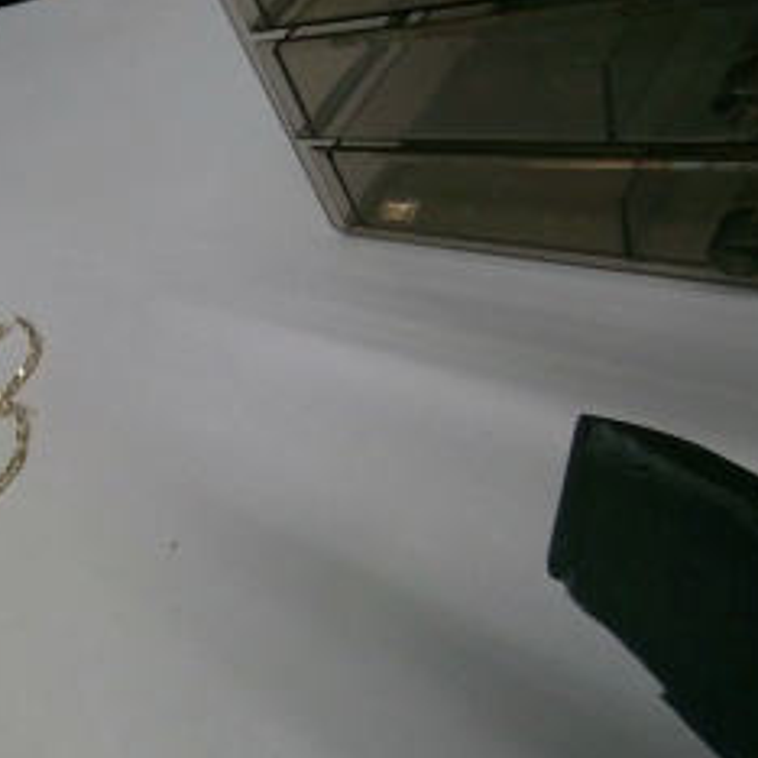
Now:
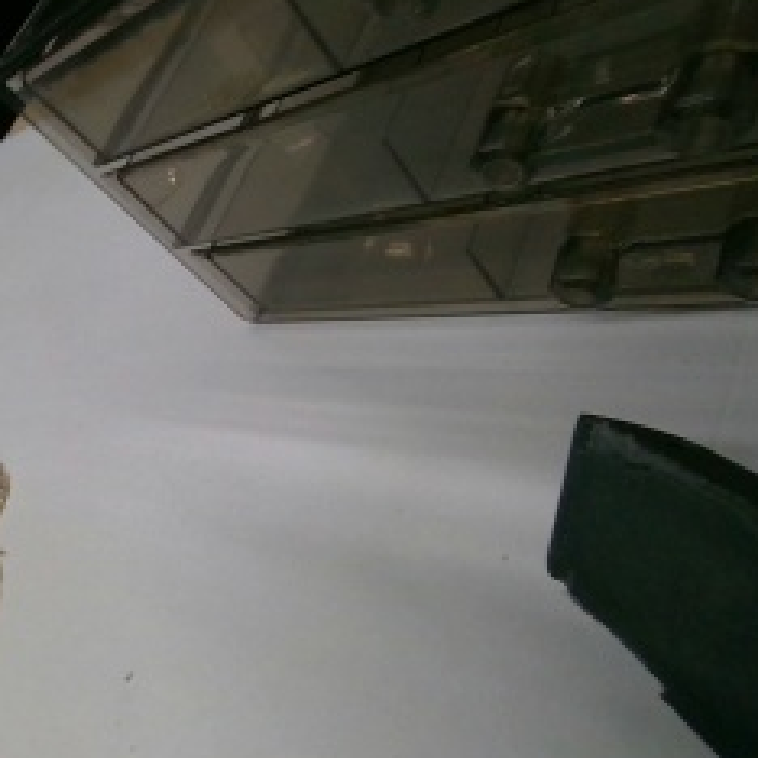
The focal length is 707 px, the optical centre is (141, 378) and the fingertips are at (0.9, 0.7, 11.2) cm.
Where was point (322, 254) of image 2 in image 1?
[444, 175]
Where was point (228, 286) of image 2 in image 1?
[334, 190]
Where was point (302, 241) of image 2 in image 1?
[434, 157]
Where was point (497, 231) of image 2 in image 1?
[650, 185]
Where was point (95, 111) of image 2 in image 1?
out of view
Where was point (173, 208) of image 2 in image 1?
[312, 95]
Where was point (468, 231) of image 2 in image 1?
[627, 180]
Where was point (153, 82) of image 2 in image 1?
out of view
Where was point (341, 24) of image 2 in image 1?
out of view
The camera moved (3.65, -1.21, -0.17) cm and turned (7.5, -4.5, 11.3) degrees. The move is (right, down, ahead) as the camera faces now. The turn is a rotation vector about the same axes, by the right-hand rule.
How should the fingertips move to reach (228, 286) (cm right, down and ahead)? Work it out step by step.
Same point in image 1: (334, 190)
Lens distortion: small
Without the rotation = (334, 190) rotated by (-7.5, 4.5, -11.3) degrees = (356, 244)
Parallax in x = 356 - 228 = 128 px
Pixels from centre = 356 - 141 = 215 px
Depth = (focal length · move right - pixels from centre · move ahead) / parallax = (707 · 3.65 - 215 · (-0.17)) / 128 = (2580.55 - (-36.55)) / 128 = 2617.1 / 128 = 20.4 cm
Right of the camera = (x - centre x) · depth / focal length = (228 - 141) · 20.4 / 707 = 2.5 cm
Down from the camera = (y - centre y) · depth / focal length = (286 - 378) · 20.4 / 707 = -2.7 cm
Offset = (right, down, depth) - fingertips = (2.5, -2.7, 20.4) - (0.9, 0.7, 11.2) = (1.6, -3.4, 9.2) cm
Is that point where the fingertips would close? no
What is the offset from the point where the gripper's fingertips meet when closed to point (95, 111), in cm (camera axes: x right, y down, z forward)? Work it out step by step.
Same point in image 1: out of view, so can't triangulate
Estimated depth ≈ 15.8 cm
Right of the camera = (x - centre x) · depth / focal length = (95 - 141) · 15.8 / 707 = -1.0 cm
Down from the camera = (y - centre y) · depth / focal length = (111 - 378) · 15.8 / 707 = -6.0 cm
Offset = (right, down, depth) - fingertips = (-1.0, -6.0, 15.8) - (0.9, 0.7, 11.2) = (-1.9, -6.7, 4.6) cm
Is that point where the fingertips would close? no
